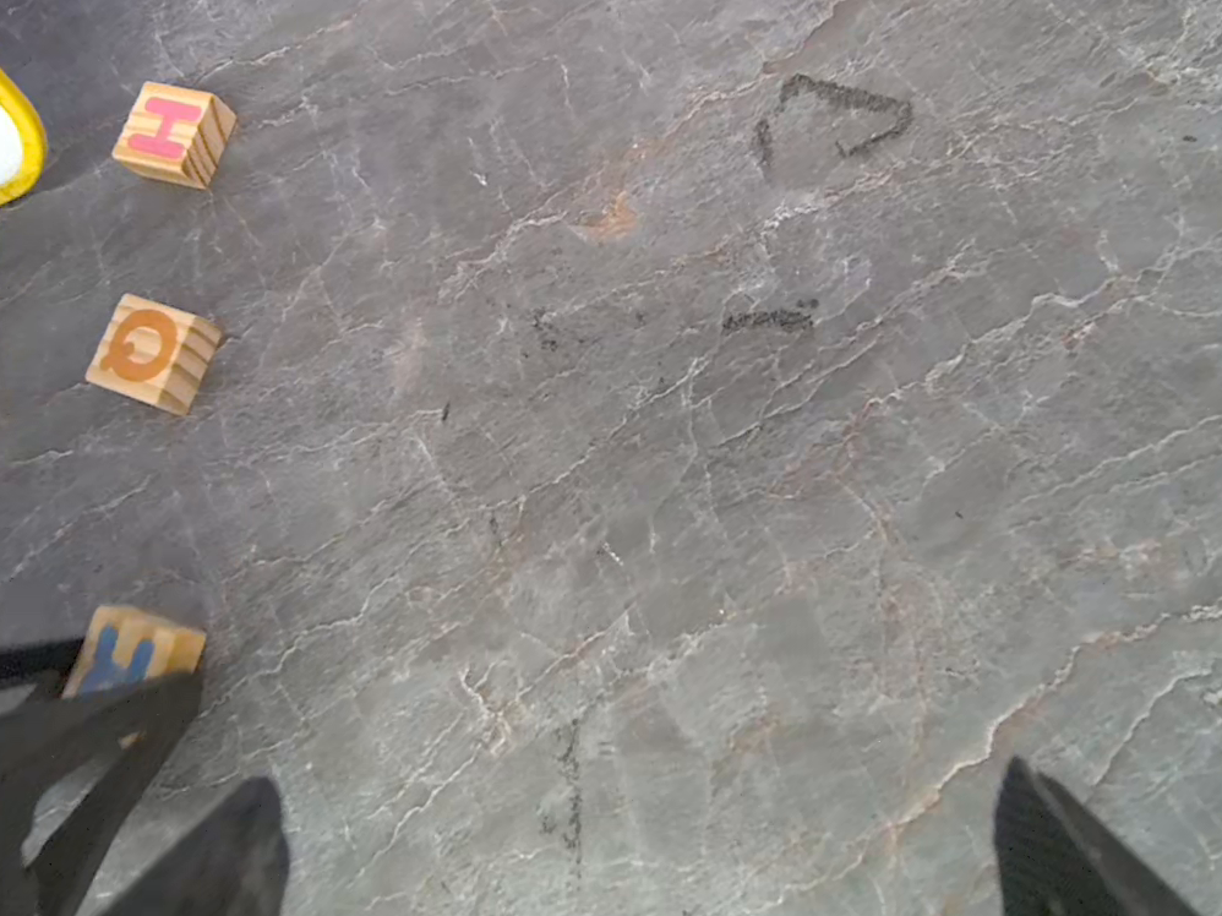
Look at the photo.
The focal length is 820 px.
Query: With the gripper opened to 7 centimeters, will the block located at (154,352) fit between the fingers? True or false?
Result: True
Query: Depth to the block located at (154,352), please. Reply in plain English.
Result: Roughly 26.4 centimeters.
